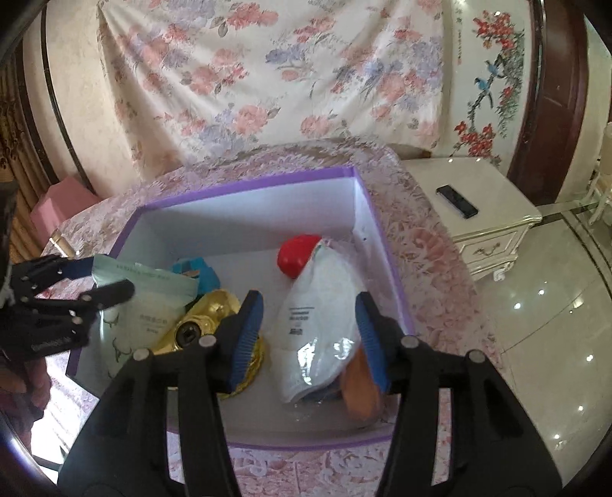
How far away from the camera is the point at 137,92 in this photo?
548mm

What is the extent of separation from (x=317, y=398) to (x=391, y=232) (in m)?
0.243

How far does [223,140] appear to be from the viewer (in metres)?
0.760

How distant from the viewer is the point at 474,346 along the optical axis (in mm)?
193

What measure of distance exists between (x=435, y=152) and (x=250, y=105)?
79.4cm

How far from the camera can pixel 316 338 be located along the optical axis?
0.549 ft

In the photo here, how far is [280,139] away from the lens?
787 millimetres

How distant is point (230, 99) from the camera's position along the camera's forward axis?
65.7 centimetres

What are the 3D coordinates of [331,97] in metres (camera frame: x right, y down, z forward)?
(0.075, -0.472, 0.688)

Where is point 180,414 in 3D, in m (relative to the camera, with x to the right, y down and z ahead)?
(-0.034, 0.047, 0.042)

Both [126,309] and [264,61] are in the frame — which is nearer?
[126,309]

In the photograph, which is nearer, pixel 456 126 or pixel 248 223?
pixel 248 223

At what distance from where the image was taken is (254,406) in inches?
7.31

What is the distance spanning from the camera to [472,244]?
2.163ft

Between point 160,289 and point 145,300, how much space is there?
0.019m

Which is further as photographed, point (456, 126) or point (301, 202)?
point (456, 126)

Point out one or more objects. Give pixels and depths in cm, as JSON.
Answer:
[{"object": "bagged white mask", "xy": [321, 317], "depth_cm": 17.5}, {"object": "flowery sheet", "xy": [267, 76], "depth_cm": 61.6}, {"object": "white nightstand", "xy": [482, 213], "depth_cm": 66.1}, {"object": "dark phone", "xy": [457, 195], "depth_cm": 72.1}]

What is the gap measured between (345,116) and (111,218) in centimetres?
82.5
